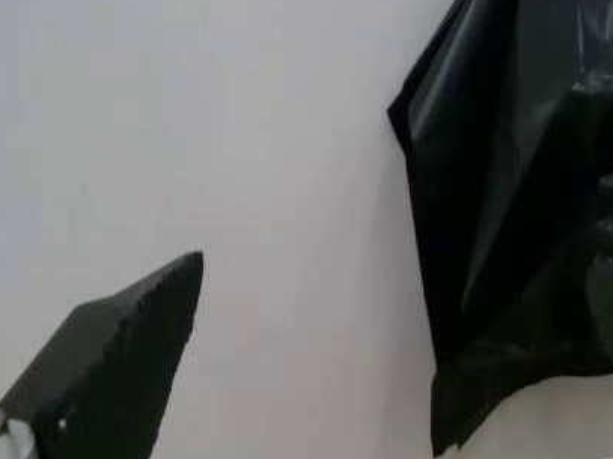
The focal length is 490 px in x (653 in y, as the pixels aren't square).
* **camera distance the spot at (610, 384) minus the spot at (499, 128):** 13cm
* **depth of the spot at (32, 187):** 41cm
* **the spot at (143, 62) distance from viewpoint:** 41cm
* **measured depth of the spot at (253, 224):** 44cm
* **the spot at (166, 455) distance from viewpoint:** 47cm
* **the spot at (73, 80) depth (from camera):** 40cm
